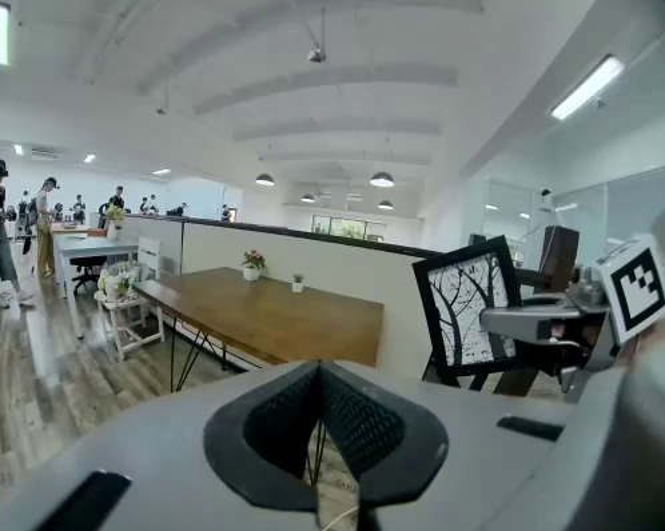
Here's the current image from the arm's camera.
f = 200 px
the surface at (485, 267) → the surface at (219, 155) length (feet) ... 19.0
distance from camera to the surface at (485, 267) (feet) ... 0.7
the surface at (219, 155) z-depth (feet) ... 14.0
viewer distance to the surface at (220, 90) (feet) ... 8.5
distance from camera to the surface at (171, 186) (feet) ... 13.4
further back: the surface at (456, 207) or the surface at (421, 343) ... surface at (456, 207)
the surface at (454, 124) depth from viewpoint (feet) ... 8.7
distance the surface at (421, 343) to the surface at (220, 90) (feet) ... 15.1
